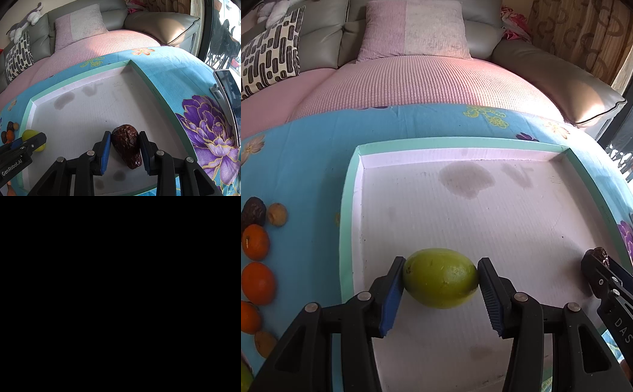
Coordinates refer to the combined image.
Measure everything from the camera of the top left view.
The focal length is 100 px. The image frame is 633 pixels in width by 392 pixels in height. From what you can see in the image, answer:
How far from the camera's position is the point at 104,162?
7.0 centimetres

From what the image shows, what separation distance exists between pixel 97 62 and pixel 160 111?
0.802 ft

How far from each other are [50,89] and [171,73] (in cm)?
30.2

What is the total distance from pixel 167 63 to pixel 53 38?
0.968 m

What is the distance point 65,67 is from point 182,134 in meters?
0.444

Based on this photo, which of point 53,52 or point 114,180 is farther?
point 53,52

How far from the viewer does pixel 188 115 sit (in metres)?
0.141

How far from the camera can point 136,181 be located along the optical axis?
0.093 m

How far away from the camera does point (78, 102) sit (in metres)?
0.197

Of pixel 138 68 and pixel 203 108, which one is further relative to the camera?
pixel 138 68

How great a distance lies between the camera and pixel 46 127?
0.542 ft

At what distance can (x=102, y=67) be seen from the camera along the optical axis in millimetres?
220

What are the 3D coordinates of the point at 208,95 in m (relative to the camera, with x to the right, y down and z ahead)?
(0.194, -0.012, 0.160)

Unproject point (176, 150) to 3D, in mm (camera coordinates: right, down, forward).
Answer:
(77, 70, 110)

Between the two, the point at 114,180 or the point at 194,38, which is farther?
the point at 194,38

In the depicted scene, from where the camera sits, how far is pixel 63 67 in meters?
0.368

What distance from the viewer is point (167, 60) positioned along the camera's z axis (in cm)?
26.3
